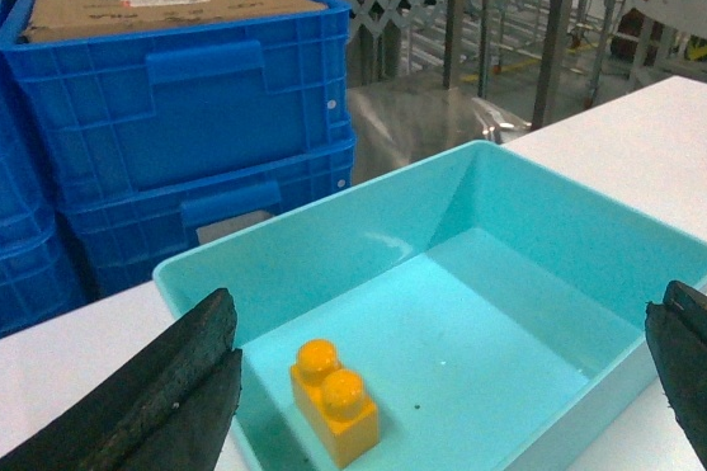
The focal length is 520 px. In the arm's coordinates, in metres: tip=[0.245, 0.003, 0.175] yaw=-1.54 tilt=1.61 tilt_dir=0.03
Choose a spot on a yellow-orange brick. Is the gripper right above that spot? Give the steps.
Yellow-orange brick: at (335, 406)
Spot straight below the gripper: below the image
Offset right in the image ≈ -0.049 m
Offset up in the image ≈ 0.124 m
Image right, in the arm's axes = (cos(yaw), sin(yaw)) = (cos(-1.54), sin(-1.54)) = (0.031, -1.000)
Image up, in the arm's axes = (-sin(yaw), cos(yaw)) = (1.000, 0.031)
Move = offset right × image right + offset up × image up = -0.049 × (0.031, -1.000) + 0.124 × (1.000, 0.031) = (0.122, 0.053) m
New position = tip + move = (0.245, 0.003) + (0.122, 0.053) = (0.367, 0.056) m
Distance to move = √(0.122² + 0.053²) = 0.133 m
Lined up (within 0.02 m)? 0.133 ≥ 0.02, so no
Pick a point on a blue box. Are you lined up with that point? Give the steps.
Blue box: at (557, 230)
Spot straight below the gripper: below the image
Offset right in the image ≈ 0.128 m
Offset up in the image ≈ 0.301 m
Image right, in the arm's axes = (cos(yaw), sin(yaw)) = (cos(-1.54), sin(-1.54)) = (0.031, -1.000)
Image up, in the arm's axes = (-sin(yaw), cos(yaw)) = (1.000, 0.031)
Move = offset right × image right + offset up × image up = 0.128 × (0.031, -1.000) + 0.301 × (1.000, 0.031) = (0.305, -0.119) m
New position = tip + move = (0.245, 0.003) + (0.305, -0.119) = (0.550, -0.116) m
Distance to move = √(0.305² + (-0.119)²) = 0.327 m
Lined up (within 0.02 m)? 0.327 ≥ 0.02, so no
